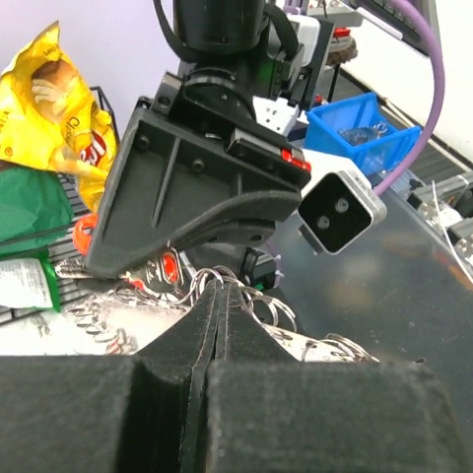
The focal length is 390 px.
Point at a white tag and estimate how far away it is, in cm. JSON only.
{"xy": [17, 281], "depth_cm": 52.2}
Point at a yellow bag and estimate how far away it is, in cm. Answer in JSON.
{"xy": [43, 122], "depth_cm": 43.2}
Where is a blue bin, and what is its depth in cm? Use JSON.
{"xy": [382, 153], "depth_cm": 83.5}
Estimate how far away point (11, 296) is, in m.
0.518
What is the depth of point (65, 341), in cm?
56.4
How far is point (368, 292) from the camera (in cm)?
68.0
